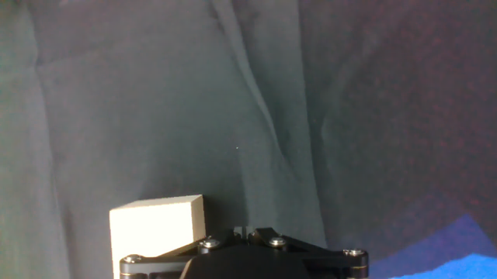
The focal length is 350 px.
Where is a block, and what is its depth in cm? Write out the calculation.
Location: (158, 224)
Edges: (111, 241), (204, 232)
Size in the image = sqrt((204 - 111)^2 + (241 - 232)^2) = 93 px
Physical size ≈ 7.1 cm
Depth = focal length * physical size / size in the image = 350 * 7.1 / 93 = 26.7 cm
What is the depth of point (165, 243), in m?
0.253
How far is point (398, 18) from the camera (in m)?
0.323
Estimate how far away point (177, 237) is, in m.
0.254
